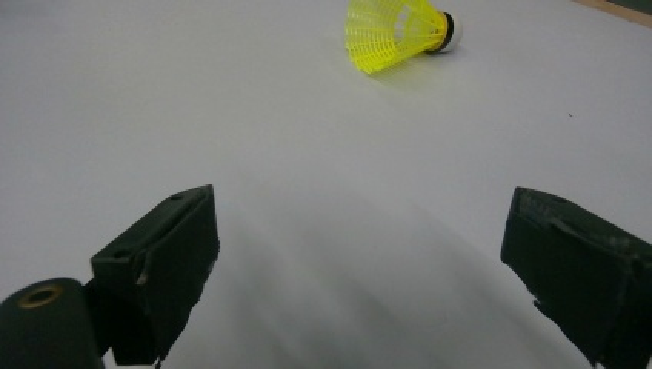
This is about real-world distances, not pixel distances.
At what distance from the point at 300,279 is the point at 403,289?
4.3 centimetres

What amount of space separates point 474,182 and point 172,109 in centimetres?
17.5

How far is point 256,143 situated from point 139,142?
0.206 ft

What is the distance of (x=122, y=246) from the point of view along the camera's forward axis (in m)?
0.063

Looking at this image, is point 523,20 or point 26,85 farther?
point 523,20

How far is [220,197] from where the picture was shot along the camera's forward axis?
0.161m

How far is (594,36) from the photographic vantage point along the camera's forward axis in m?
0.282

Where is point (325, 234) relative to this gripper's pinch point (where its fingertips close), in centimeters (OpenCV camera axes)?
(-0.9, 1.6, 4.0)

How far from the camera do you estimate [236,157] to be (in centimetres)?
17.7

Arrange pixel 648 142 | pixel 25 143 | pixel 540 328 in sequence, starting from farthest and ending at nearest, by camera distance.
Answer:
pixel 648 142 > pixel 25 143 > pixel 540 328

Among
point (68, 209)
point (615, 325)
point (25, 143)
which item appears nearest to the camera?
point (615, 325)

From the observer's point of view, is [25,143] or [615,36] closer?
[25,143]

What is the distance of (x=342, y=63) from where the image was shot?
236mm

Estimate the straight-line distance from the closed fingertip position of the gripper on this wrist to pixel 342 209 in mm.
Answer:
49

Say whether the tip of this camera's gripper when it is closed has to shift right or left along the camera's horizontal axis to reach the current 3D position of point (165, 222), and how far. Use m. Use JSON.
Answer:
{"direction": "left", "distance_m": 0.043}

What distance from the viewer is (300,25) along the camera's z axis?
0.870 ft

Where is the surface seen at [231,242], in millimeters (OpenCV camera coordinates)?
(-41, 26, 147)

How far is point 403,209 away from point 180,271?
0.373 ft

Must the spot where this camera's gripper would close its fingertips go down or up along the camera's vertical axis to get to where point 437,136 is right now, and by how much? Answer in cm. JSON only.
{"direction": "up", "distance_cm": 3.5}

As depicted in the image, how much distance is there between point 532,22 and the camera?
0.958 feet

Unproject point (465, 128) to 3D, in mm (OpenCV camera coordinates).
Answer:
(84, -34, 200)

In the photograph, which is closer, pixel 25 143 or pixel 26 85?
pixel 25 143

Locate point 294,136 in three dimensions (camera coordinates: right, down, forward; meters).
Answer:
(-0.017, -0.027, 0.189)

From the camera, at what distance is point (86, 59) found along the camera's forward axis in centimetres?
22.3

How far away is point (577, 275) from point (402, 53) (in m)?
0.191

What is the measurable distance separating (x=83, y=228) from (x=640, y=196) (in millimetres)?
274

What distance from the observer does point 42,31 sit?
0.240 meters
